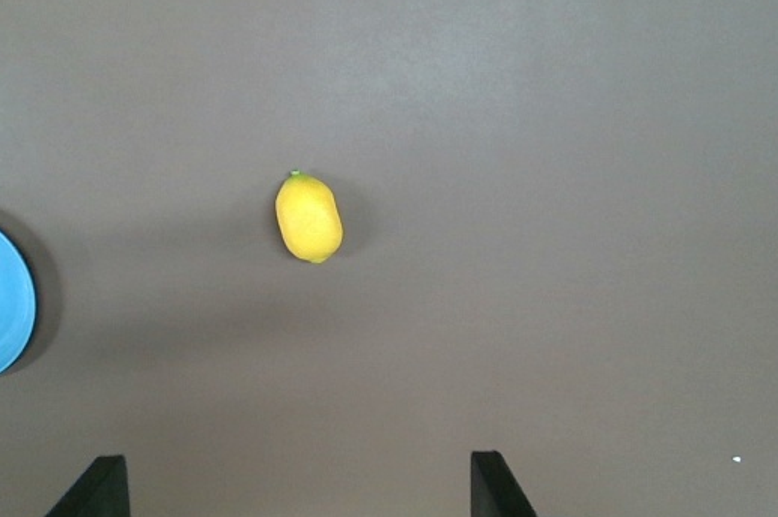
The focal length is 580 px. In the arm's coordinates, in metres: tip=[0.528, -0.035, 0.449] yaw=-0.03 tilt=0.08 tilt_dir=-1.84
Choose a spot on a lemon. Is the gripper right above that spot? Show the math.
Lemon: at (310, 224)
Spot straight below the gripper: (331, 230)
Gap right in the image ~ -0.019 m
Gap up in the image ~ 0.005 m
Image right, in the arm's axes = (cos(yaw), sin(yaw)) = (cos(-0.03), sin(-0.03)) = (1.000, -0.030)
Image up, in the arm's axes = (-sin(yaw), cos(yaw)) = (0.030, 1.000)
Move = gap right * image right + gap up * image up = -0.019 * (1.000, -0.030) + 0.005 * (0.030, 1.000) = (-0.019, 0.006) m
Goal = tip + move = (0.528, -0.035) + (-0.019, 0.006) = (0.509, -0.029) m
Length of the move = sqrt((-0.019)**2 + 0.006**2) = 0.01992 m
Lined up (within 0.02 m)? 0.01992 < 0.02, so yes
